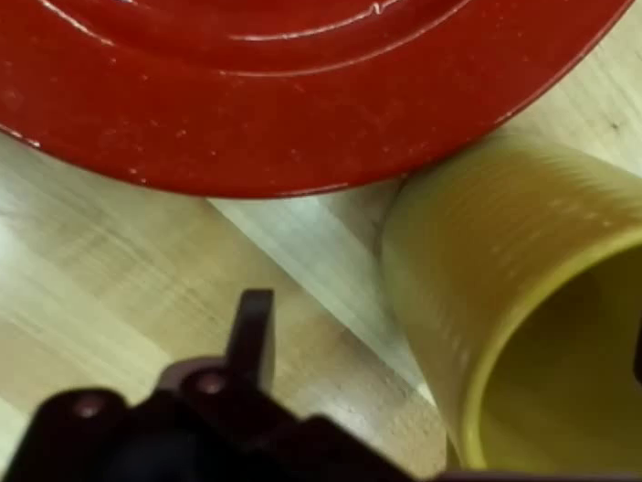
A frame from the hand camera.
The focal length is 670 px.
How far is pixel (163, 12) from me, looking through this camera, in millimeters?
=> 200 mm.
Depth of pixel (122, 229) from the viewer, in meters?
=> 0.228 m.
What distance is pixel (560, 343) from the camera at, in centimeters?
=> 22.9 cm.
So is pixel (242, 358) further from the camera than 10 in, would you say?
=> Nope.
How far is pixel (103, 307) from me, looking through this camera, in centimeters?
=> 23.7 cm.
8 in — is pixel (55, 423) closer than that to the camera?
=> Yep.
